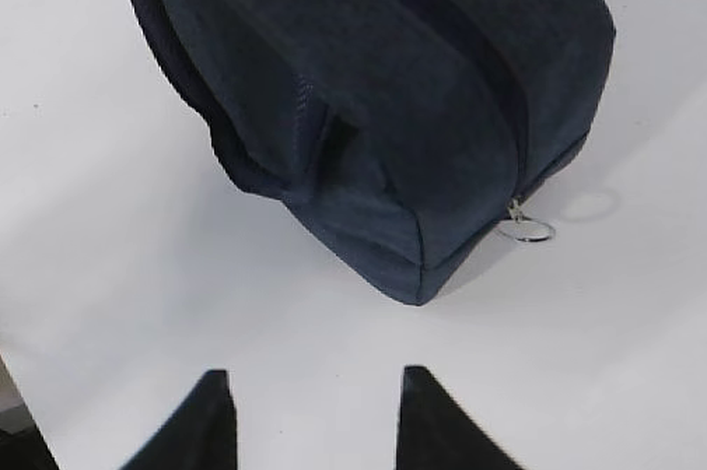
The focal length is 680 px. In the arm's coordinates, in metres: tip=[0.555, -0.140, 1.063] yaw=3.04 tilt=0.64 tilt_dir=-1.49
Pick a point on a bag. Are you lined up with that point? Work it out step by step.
Bag: at (399, 100)
Going straight down, the gripper lands at: (365, 411)
Offset right in the image ≈ 0.020 m
Offset up in the image ≈ 0.106 m
Image right, in the arm's axes = (cos(yaw), sin(yaw)) = (cos(3.04), sin(3.04)) = (-0.995, 0.101)
Image up, in the arm's axes = (-sin(yaw), cos(yaw)) = (-0.101, -0.995)
Move = offset right × image right + offset up × image up = 0.020 × (-0.995, 0.101) + 0.106 × (-0.101, -0.995) = (-0.031, -0.103) m
New position = tip + move = (0.555, -0.140) + (-0.031, -0.103) = (0.524, -0.243) m
Distance to move = √((-0.031)² + (-0.103)²) = 0.108 m
Lined up (within 0.02 m)? 0.108 ≥ 0.02, so no
